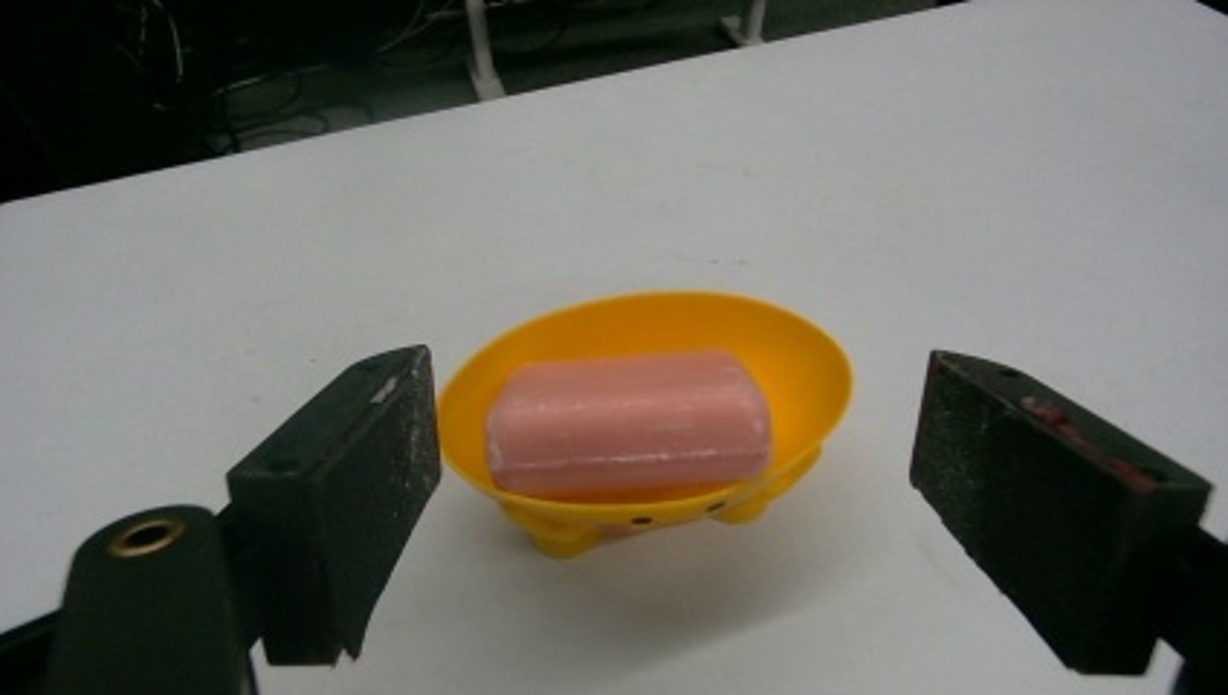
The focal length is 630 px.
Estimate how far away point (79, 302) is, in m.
0.284
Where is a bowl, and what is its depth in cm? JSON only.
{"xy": [653, 322], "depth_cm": 21.5}
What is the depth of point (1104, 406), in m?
0.252
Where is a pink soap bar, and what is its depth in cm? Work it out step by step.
Location: (606, 427)
Endpoints: (489, 436), (769, 416)
Size in the image = √((769 − 489)² + (436 − 416)²) = 281 px
Actual size ≈ 7.4 cm
Depth = focal length × actual size / size in the image = 630 × 7.4 / 281 = 16.6 cm
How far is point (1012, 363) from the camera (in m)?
0.265
